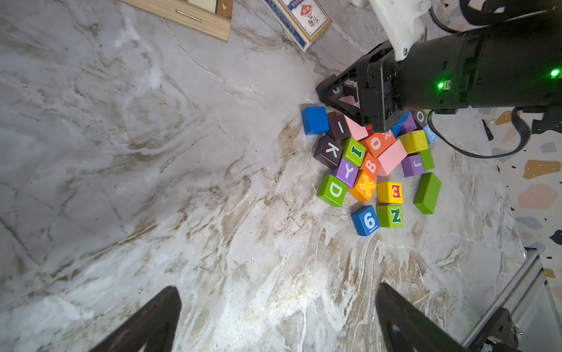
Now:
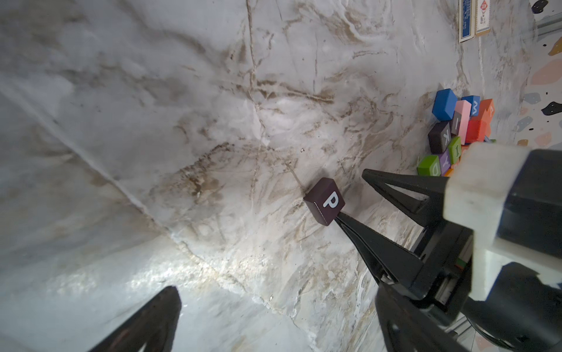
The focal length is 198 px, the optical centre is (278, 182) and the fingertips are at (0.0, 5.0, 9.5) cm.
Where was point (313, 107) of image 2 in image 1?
[132, 247]
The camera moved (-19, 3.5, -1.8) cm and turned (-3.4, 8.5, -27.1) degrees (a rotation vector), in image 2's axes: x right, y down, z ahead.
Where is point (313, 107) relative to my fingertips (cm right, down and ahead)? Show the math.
Match in image 1: (132, 247)
Lens distortion: small
With the camera's turn undone = (132, 247) rotated by (3.4, -8.5, 27.1) degrees = (69, 153)
Parallax in x = 69 - 313 = -244 px
Pixels from centre = 69 - 278 = -209 px
Depth = (focal length * move right - pixels from centre * move ahead) / parallax = (198 * (-19) - (-209) * (-1.8)) / (-244) = (-3762 - 376.2) / (-244) = -4138.2 / (-244) = 17.0 cm
Right of the camera ≈ 3.0 cm
Down from the camera ≈ -6.1 cm
Offset = (right, down, depth) - fingertips = (3.0, -6.1, 17.0) - (0.0, 5.0, 9.5) = (3.0, -11.1, 7.5) cm
Between the fingers? no
